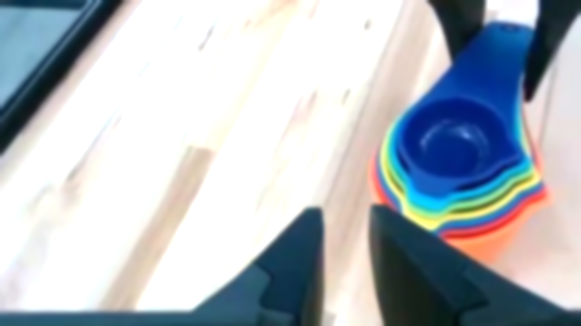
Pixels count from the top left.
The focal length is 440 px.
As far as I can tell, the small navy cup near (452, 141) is 21.8 cm from the camera.
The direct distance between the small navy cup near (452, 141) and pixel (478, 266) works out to 15.7 cm.
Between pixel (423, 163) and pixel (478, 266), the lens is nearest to pixel (478, 266).
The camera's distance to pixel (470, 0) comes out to 24.5 cm.
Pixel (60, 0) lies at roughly 246.6 cm from the camera.
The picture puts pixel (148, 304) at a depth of 29.5 cm.
